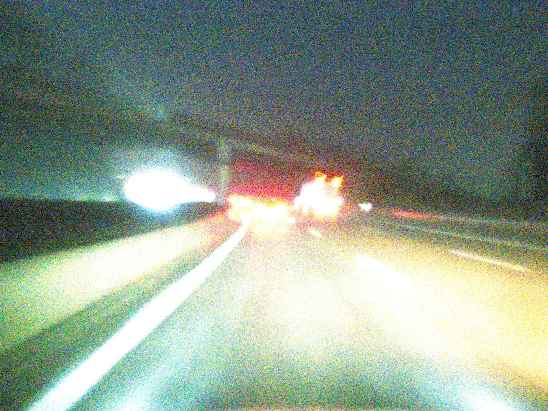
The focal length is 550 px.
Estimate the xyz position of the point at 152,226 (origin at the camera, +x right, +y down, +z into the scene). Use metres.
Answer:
(-3.12, 0.52, 14.40)

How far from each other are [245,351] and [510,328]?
3379mm

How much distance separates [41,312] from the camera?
6.78 meters

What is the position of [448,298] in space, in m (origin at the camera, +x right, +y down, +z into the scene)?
(2.85, 1.46, 8.98)

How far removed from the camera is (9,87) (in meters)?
33.2

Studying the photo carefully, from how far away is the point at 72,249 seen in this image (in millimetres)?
8251

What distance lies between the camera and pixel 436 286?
10583 millimetres

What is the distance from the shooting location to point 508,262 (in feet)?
49.1

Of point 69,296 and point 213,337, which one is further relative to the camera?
point 69,296

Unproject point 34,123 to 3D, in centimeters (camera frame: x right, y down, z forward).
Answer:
(-1555, -508, 3646)

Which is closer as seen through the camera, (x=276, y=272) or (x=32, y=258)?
(x=32, y=258)

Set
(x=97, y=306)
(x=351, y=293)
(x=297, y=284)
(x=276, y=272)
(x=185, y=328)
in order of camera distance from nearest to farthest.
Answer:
(x=185, y=328) → (x=97, y=306) → (x=351, y=293) → (x=297, y=284) → (x=276, y=272)

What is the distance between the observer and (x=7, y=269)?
6.18 m

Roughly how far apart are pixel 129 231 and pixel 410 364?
26.9 ft

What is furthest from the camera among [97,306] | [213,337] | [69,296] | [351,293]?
[351,293]

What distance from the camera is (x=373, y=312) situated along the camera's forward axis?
26.4ft

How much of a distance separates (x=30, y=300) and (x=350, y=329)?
384 centimetres

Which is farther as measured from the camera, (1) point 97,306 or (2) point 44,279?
(1) point 97,306

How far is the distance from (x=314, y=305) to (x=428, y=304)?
178 cm

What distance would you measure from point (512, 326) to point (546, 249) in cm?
1476

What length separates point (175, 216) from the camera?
63.4 feet

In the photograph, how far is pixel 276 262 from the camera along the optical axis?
592 inches

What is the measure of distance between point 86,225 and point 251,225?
24.9 m
